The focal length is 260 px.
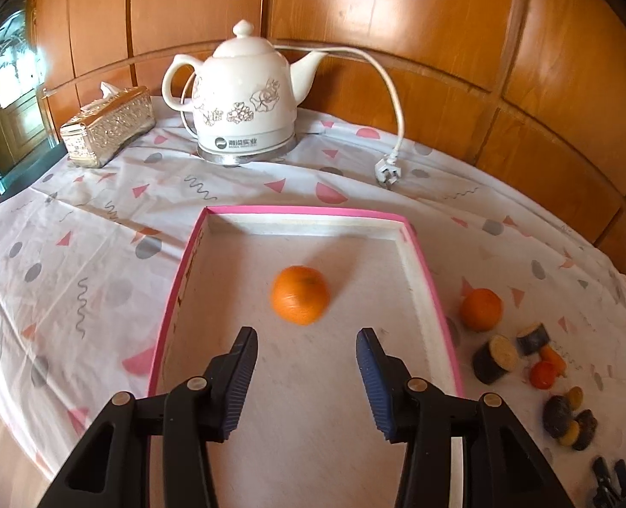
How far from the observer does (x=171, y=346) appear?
146 millimetres

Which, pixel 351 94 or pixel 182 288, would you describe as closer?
pixel 182 288

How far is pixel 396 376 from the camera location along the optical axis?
80 millimetres

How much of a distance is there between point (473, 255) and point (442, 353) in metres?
0.153

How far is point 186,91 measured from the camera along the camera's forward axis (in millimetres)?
350

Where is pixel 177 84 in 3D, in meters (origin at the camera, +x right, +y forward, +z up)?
(-0.292, 0.429, 0.376)

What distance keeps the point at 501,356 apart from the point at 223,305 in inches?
8.60

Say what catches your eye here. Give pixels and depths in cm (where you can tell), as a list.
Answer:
- small red fruit [542,374]
- white electric kettle [243,107]: 27.0 cm
- silver tissue box [108,131]: 30.9 cm
- pink-rimmed white tray [308,212]: 23.0 cm

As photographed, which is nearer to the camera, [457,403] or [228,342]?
[457,403]

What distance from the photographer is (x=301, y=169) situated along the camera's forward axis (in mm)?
293

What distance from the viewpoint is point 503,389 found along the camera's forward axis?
0.519ft

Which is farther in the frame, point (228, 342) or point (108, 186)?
point (108, 186)

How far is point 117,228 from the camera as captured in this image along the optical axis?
0.233 meters

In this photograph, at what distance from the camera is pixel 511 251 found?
0.270m

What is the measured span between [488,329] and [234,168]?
33.1cm

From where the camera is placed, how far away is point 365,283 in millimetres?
212

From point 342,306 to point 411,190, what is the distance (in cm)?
20.6

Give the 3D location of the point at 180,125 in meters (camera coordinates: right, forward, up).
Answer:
(-0.242, 0.401, 0.240)
